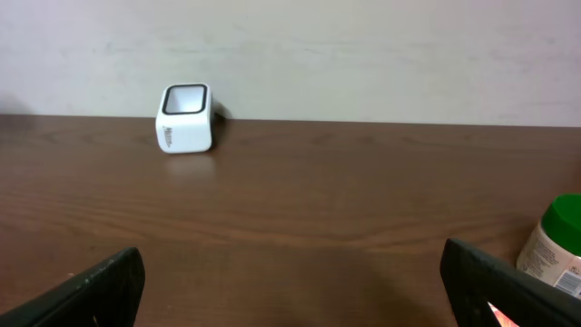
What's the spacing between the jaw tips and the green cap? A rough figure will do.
27 centimetres

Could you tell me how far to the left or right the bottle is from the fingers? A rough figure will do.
right by 22 centimetres

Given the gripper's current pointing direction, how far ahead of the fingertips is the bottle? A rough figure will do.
12 centimetres

